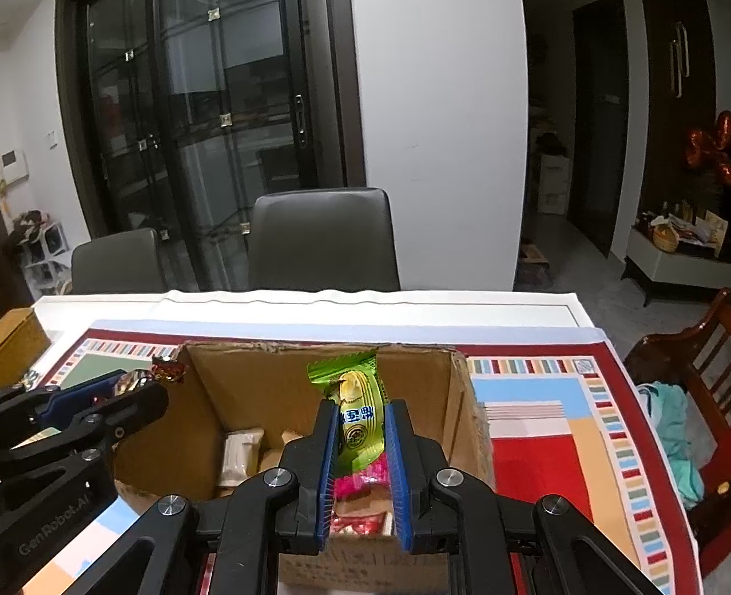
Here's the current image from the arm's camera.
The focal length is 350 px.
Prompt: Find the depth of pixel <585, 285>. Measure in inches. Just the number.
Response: 76.5

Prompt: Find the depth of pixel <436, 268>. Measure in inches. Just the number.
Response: 55.4

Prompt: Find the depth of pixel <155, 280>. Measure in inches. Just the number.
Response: 30.5

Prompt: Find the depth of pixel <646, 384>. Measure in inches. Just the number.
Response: 20.4

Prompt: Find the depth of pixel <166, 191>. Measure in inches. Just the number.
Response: 59.8

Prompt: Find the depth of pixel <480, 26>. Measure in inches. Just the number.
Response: 35.0

